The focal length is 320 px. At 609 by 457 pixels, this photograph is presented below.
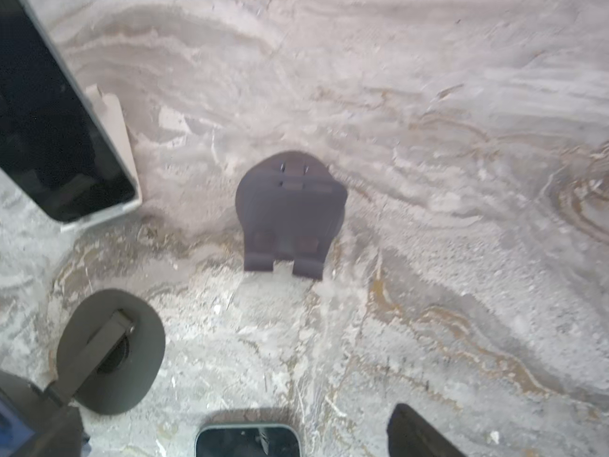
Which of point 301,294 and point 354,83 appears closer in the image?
point 301,294

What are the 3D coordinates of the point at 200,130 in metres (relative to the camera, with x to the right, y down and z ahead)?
(-0.094, -0.081, 0.271)

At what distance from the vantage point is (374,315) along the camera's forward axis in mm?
246

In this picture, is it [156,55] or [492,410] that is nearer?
[492,410]

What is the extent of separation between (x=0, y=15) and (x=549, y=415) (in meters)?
0.38

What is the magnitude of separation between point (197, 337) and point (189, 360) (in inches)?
0.65

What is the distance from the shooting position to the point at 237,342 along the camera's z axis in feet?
0.75

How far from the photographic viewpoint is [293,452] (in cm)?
20.4

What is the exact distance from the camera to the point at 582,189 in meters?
0.29

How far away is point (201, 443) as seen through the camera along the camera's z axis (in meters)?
0.20

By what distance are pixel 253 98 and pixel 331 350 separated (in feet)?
0.68

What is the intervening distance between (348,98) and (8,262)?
320 mm

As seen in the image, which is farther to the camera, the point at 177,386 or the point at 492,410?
the point at 492,410

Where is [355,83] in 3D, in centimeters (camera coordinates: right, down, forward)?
(4.0, -11.8, 29.8)

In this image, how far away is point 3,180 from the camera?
23.8 centimetres

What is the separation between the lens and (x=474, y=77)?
310 millimetres

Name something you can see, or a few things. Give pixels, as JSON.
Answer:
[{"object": "empty dark phone stand", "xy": [291, 219]}]

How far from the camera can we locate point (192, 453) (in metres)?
0.20
